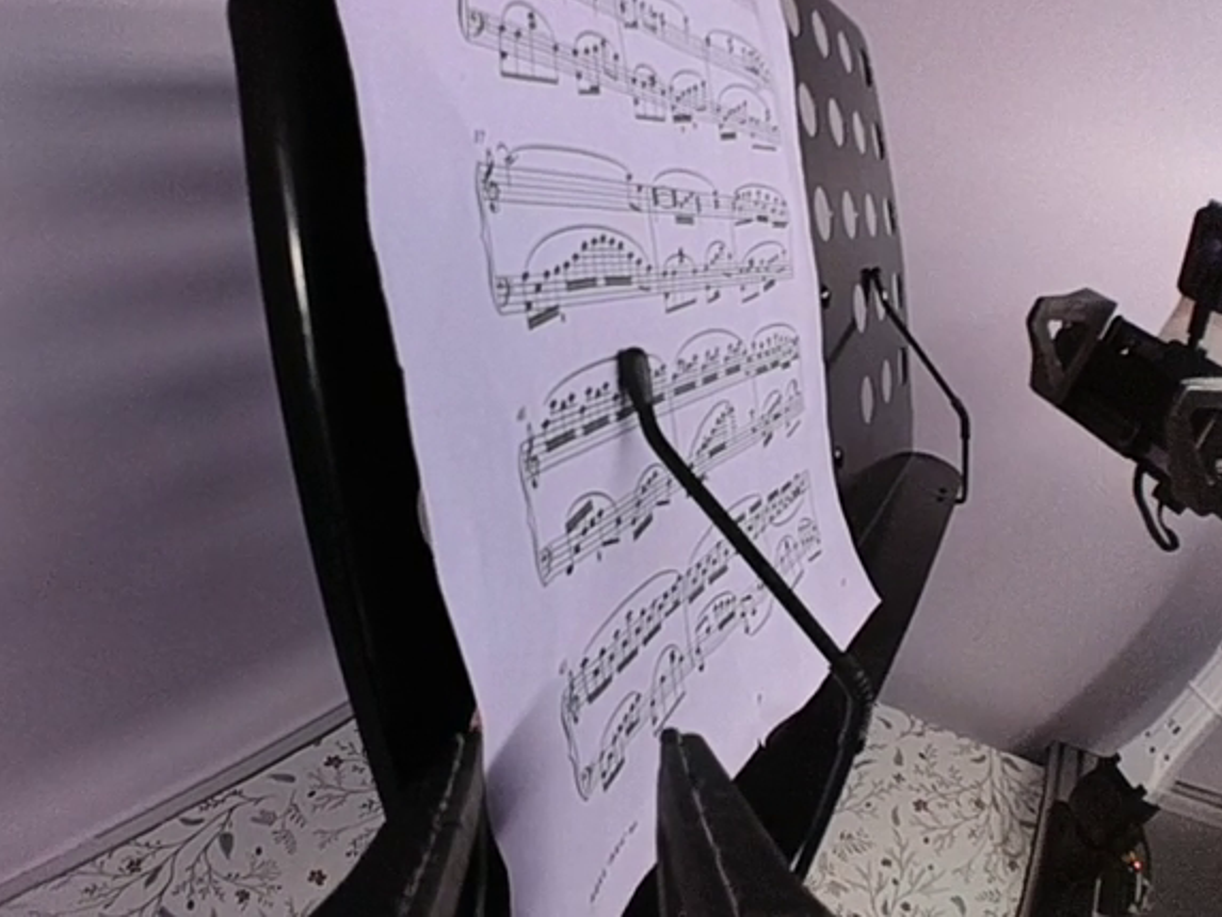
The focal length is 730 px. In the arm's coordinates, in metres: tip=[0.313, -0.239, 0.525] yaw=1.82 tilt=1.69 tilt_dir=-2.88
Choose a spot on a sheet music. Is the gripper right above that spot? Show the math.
Sheet music: pixel (568, 58)
Going straight down, the gripper lands at: (546, 903)
Error right in the image ≈ -0.013 m (measured in the arm's xy plane; from this camera angle, the point appears right of the landing spot)
Error up in the image ≈ 0.079 m
Image right, in the arm's axes = (cos(yaw), sin(yaw)) = (cos(1.82), sin(1.82)) = (-0.247, 0.969)
Image up, in the arm's axes = (-sin(yaw), cos(yaw)) = (-0.969, -0.247)
Move = error right × image right + error up × image up = -0.013 × (-0.247, 0.969) + 0.079 × (-0.969, -0.247) = (-0.073, -0.032) m
Target = tip + move = (0.313, -0.239) + (-0.073, -0.032) = (0.240, -0.271) m
Length of the move = √((-0.073)² + (-0.032)²) = 0.080 m
Lined up (within 0.02 m)? 0.080 ≥ 0.02, so no
